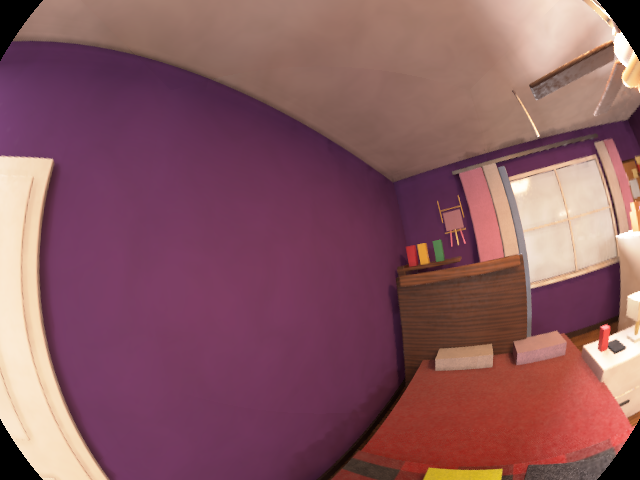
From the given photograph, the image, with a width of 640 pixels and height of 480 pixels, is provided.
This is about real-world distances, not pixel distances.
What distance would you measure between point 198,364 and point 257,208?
0.828 metres

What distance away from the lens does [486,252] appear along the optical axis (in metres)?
2.281

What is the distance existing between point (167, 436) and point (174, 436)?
3.2cm

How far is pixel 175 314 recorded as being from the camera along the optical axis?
704mm

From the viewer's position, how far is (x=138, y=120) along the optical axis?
0.658m

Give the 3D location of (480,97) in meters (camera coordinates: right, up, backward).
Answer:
(1.427, 1.267, -1.304)

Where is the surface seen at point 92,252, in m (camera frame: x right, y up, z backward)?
(-0.807, -0.044, -0.484)

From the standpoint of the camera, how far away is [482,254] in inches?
91.14

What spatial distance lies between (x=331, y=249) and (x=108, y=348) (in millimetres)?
1454

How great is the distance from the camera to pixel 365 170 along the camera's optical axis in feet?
8.137

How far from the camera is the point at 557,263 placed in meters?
1.675

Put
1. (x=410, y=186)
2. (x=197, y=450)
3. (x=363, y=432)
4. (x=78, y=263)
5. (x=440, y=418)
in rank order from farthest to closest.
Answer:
(x=410, y=186) → (x=363, y=432) → (x=440, y=418) → (x=197, y=450) → (x=78, y=263)

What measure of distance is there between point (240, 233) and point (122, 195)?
592 millimetres

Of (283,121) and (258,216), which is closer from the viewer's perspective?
(258,216)

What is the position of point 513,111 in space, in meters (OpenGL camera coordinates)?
(2.020, 1.342, -1.387)

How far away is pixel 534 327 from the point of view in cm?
182.7

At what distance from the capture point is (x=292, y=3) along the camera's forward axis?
61.8 centimetres

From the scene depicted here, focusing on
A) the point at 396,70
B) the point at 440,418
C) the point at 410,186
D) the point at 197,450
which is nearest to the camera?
the point at 197,450

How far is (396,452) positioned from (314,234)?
148.8 cm

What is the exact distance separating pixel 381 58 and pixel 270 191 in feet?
3.700

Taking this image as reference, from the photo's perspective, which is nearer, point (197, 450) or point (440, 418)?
point (197, 450)

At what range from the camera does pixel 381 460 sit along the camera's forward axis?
69.1 cm

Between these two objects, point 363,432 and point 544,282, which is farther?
point 544,282
